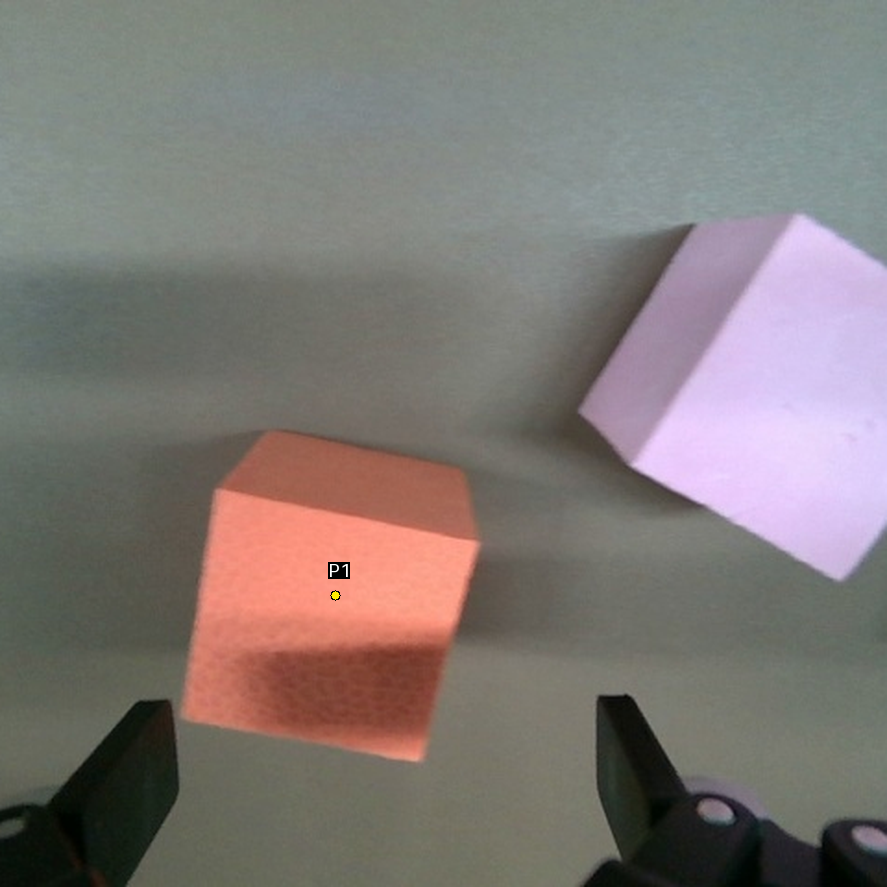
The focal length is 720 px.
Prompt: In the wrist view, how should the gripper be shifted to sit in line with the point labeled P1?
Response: 0.011 metres left; 0.027 metres up

